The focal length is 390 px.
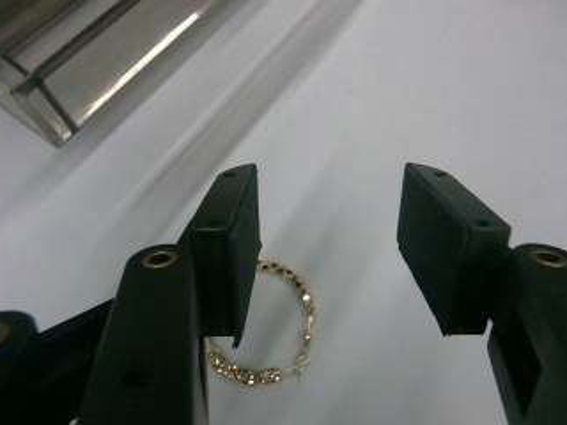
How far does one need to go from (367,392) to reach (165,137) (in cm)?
12.8

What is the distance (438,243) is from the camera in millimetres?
87

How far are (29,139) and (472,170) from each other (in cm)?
18.8

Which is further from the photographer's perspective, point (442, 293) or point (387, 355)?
point (387, 355)

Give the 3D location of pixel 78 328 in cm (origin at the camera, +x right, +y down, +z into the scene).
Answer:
(-3.7, 2.1, 7.2)

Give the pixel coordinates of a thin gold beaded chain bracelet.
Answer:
(282, 330)

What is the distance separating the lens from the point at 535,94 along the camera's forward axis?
19.1 cm

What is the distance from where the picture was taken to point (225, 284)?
0.082 metres

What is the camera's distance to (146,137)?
0.161 metres

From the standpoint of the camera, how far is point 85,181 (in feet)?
0.501

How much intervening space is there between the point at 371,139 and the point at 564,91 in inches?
4.52

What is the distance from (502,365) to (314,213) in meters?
0.096

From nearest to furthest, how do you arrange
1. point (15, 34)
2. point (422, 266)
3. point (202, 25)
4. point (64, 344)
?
point (64, 344), point (422, 266), point (15, 34), point (202, 25)

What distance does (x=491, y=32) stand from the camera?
0.656 feet

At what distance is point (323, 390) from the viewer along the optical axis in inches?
5.44

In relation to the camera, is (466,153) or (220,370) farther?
(466,153)

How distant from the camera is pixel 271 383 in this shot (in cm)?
13.7

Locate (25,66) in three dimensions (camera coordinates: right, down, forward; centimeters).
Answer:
(-10.7, -6.1, 16.4)
